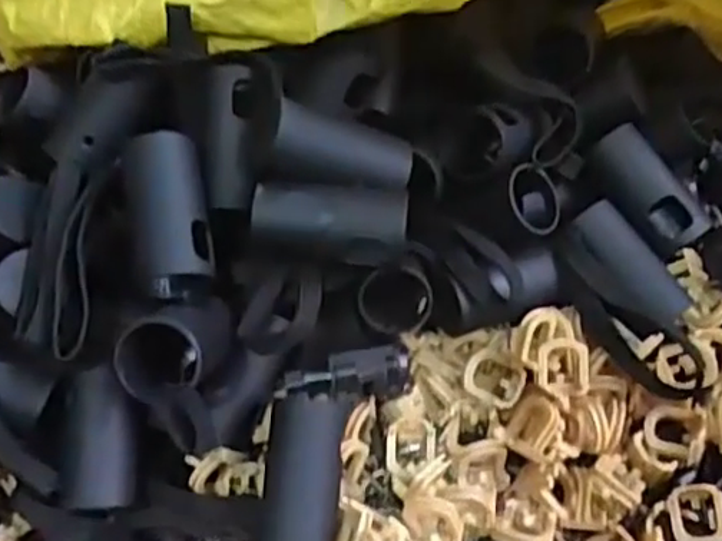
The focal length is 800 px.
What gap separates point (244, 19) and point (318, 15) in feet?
0.128

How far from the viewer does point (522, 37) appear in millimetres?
394

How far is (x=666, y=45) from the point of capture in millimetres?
435

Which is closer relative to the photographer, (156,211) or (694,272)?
(156,211)

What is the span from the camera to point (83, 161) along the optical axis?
34.9 centimetres

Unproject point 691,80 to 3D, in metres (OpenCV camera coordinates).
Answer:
(0.181, -0.104, 0.437)

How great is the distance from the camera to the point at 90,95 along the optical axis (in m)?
0.354

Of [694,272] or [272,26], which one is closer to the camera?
[272,26]

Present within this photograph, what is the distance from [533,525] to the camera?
1.047 feet

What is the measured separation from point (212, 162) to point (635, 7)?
0.255 m

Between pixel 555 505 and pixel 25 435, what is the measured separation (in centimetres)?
21.6

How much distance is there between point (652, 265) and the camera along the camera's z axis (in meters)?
0.348

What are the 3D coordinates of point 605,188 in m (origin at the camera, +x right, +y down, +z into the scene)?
(0.112, -0.038, 0.365)

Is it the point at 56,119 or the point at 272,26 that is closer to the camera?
the point at 272,26

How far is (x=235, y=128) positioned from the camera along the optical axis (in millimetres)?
337

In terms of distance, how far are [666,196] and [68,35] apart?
0.290 meters

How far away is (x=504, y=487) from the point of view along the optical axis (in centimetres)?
33.3

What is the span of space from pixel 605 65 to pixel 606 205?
73mm

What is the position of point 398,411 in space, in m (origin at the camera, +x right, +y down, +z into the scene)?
(0.017, 0.062, 0.354)

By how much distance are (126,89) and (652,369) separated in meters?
0.260

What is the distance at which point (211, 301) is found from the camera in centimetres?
33.2
